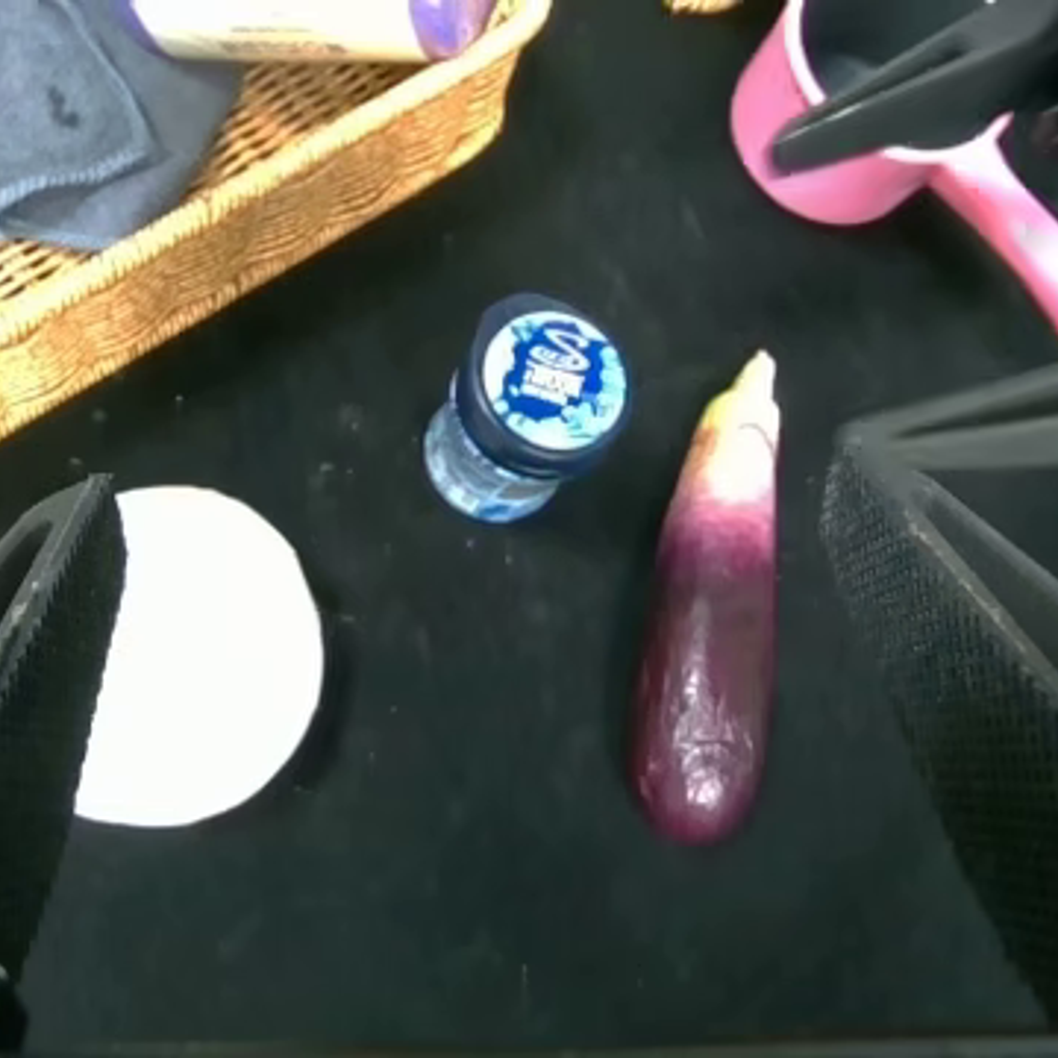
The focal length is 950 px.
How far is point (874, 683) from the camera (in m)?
0.330
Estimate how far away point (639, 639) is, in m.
0.322
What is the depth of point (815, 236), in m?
0.364
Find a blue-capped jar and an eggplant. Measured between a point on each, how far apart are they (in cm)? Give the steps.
Blue-capped jar: pixel (527, 421), depth ≈ 25.5 cm
Eggplant: pixel (703, 677), depth ≈ 28.6 cm
Difference across the image ≈ 9.4 cm
Depth difference = 28.6 - 25.5 = 3.1 cm
Distance = sqrt(difference across the image^2 + depth difference^2) = sqrt(9.4^2 + 3.1^2) = 9.9 cm
